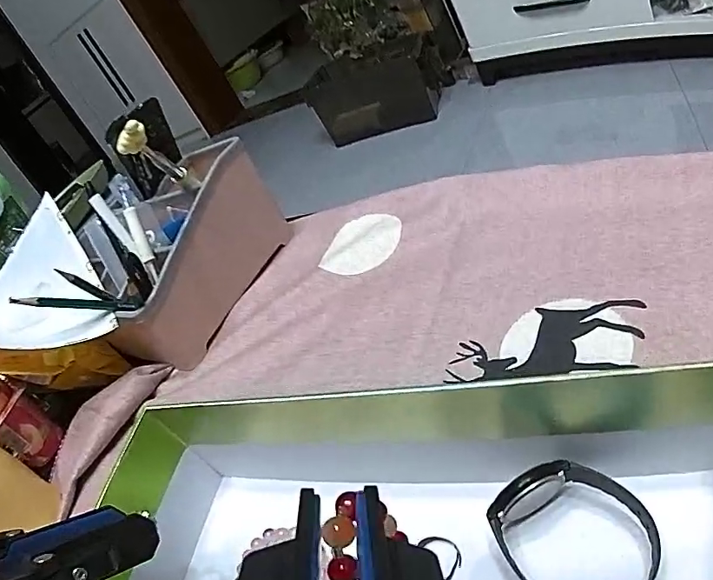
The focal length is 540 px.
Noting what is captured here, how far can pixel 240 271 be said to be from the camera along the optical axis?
17.04 inches

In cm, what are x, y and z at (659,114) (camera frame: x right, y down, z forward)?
(78.3, -48.4, 118.5)

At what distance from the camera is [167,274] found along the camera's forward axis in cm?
37.2

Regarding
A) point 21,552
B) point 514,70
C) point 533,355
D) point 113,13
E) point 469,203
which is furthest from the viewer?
point 113,13

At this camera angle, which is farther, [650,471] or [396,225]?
[396,225]

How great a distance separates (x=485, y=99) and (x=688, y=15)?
2.405 feet

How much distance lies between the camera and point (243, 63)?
3012 millimetres

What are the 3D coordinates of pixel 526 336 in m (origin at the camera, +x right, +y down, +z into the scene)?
(0.094, 0.024, 0.283)

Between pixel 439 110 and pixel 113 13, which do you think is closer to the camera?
pixel 439 110

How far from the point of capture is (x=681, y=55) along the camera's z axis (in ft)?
4.343

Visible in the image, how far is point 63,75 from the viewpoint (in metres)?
2.512

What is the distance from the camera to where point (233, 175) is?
422 millimetres

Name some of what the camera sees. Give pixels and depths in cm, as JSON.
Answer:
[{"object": "watch", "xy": [576, 543], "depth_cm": 18.7}]

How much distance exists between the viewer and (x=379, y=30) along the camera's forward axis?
5.596 ft

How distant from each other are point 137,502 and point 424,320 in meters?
0.196

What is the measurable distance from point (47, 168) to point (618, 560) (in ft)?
13.797

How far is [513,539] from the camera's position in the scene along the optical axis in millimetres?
200

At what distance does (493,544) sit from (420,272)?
0.653ft
